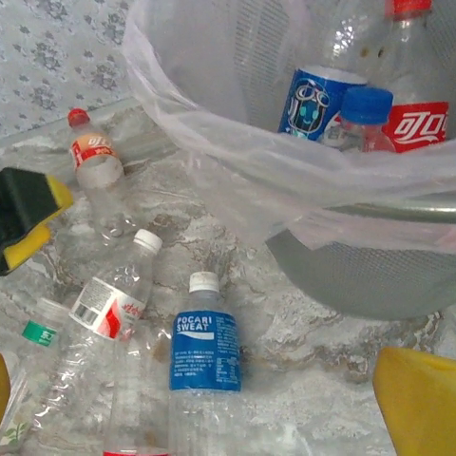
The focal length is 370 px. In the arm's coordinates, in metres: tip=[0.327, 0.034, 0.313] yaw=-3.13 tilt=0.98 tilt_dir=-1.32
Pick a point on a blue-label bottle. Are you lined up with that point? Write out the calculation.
Blue-label bottle: pixel (206, 351)
Spot straight below the gripper: (301, 409)
Error right in the picture ~ -0.069 m
Error up in the picture ~ 0.046 m
Picture right, in the arm's axes = (cos(yaw), sin(yaw)) = (cos(-3.13), sin(-3.13)) = (-1.000, -0.012)
Picture up, in the arm's axes = (-sin(yaw), cos(yaw)) = (0.012, -1.000)
Move = error right * picture right + error up * picture up = -0.069 * (-1.000, -0.012) + 0.046 * (0.012, -1.000) = (0.070, -0.045) m
New position = tip + move = (0.327, 0.034) + (0.070, -0.045) = (0.397, -0.011) m
Distance to move = sqrt(0.070**2 + (-0.045)**2) = 0.083 m
Lined up (within 0.02 m)? 0.083 >= 0.02, so no
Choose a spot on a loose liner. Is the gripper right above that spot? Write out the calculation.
Loose liner: pixel (206, 142)
Spot straight below the gripper: (301, 409)
Error right in the picture ~ 0.006 m, after correcting for the viewing angle (in raw pixels, the point is left of the landing spot)
Error up in the picture ~ 0.074 m
Picture right, in the arm's axes = (cos(yaw), sin(yaw)) = (cos(-3.13), sin(-3.13)) = (-1.000, -0.012)
Picture up, in the arm's axes = (-sin(yaw), cos(yaw)) = (0.012, -1.000)
Move = error right * picture right + error up * picture up = 0.006 * (-1.000, -0.012) + 0.074 * (0.012, -1.000) = (-0.005, -0.074) m
New position = tip + move = (0.327, 0.034) + (-0.005, -0.074) = (0.322, -0.040) m
Distance to move = sqrt((-0.005)**2 + (-0.074)**2) = 0.074 m
Lined up (within 0.02 m)? 0.074 >= 0.02, so no
